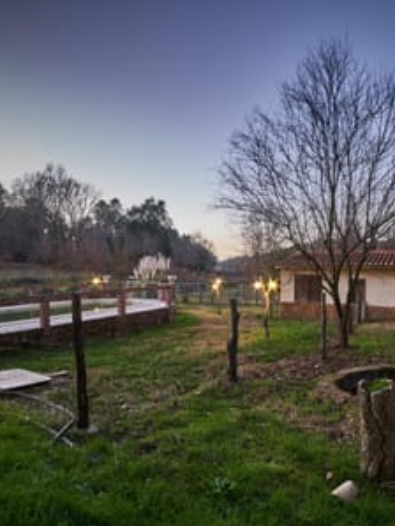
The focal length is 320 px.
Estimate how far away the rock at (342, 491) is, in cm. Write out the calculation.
Opposite edges: (333, 497), (354, 481)
True span ≈ 22.3 cm
Span in pixels = √((354 − 333)² + (497 − 481)²) = 26 px
Distance = focal length × true span / span in pixels = 320 × 22.3 / 26 = 274.5 cm
